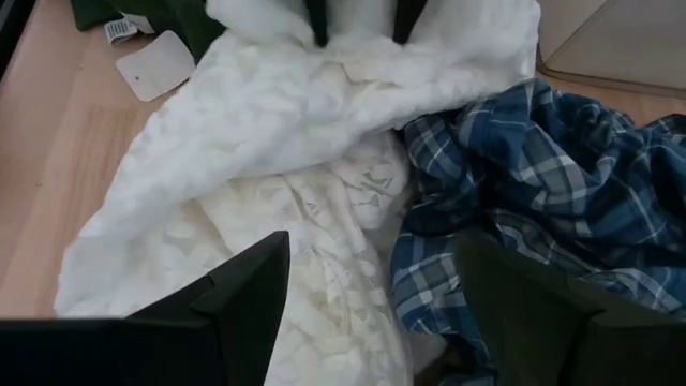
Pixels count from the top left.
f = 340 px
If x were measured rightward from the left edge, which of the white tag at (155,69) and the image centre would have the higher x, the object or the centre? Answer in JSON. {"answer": "the centre"}
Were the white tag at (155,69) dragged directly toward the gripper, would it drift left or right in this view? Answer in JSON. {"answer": "right"}
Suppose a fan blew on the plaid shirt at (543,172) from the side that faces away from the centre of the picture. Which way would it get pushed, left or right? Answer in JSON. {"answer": "left"}
